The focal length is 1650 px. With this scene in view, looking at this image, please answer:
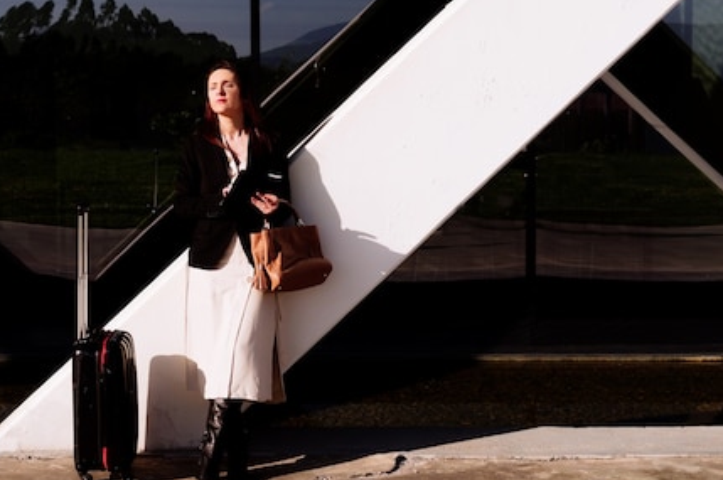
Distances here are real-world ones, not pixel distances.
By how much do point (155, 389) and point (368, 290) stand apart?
1.01 meters

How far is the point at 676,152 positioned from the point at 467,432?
351 cm

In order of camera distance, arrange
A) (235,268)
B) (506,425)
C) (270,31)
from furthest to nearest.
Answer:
(270,31) > (506,425) > (235,268)

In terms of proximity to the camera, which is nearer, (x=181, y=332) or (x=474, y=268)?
(x=181, y=332)

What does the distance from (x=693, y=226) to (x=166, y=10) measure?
11.8 feet

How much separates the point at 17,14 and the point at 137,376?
3.92 metres

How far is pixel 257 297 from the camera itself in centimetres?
671

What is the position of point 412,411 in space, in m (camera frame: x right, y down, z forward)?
(0.28, 0.94, 9.02)

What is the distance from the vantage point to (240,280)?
6738mm

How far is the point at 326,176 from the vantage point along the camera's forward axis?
23.0 ft

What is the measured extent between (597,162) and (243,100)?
419 cm

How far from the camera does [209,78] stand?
22.1 feet

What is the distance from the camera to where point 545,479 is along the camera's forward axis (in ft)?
22.1

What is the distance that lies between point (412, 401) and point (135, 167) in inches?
93.2

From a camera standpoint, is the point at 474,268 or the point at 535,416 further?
the point at 474,268

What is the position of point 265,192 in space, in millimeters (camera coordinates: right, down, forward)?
(-395, -194, 6769)

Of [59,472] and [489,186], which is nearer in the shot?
[59,472]

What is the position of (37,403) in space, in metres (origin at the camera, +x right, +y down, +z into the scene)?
(-1.39, 0.70, 7.07)

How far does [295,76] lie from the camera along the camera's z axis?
10.2 meters

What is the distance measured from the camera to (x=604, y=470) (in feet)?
22.6

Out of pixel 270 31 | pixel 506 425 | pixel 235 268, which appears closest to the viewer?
pixel 235 268

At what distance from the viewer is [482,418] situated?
8722mm

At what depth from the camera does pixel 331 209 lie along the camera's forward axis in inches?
276
